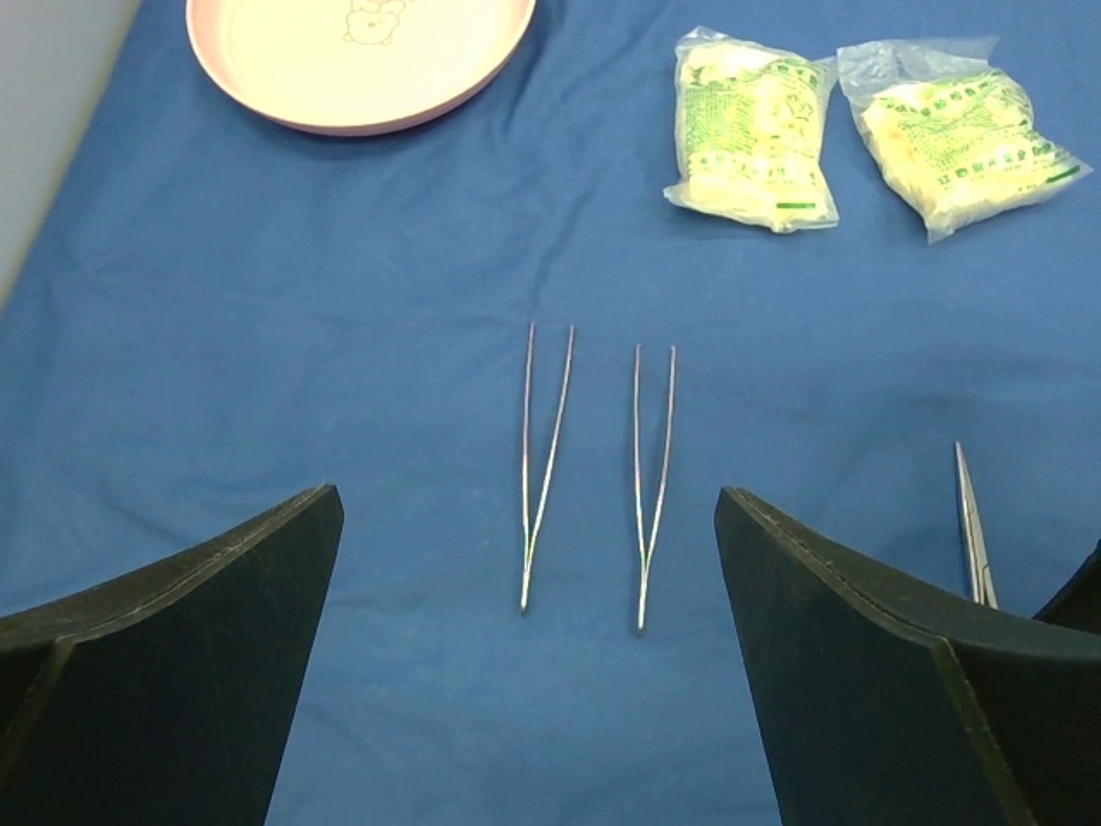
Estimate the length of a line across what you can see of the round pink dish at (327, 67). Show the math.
Real size ≈ 16.8 cm
Opposite edges: (203, 67), (499, 67)
Size in the image = 499 - 203 = 296 px
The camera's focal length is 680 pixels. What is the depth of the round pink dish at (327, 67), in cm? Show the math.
Depth = focal length · real size / size in the image = 680 · 16.8 / 296 = 38.6 cm
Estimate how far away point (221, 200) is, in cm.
36.8
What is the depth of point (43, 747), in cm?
6.5
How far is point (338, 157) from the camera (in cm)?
37.3
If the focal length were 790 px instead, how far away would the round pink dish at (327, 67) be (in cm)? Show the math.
Depth = focal length · real size / size in the image = 790 · 16.8 / 296 = 44.8 cm
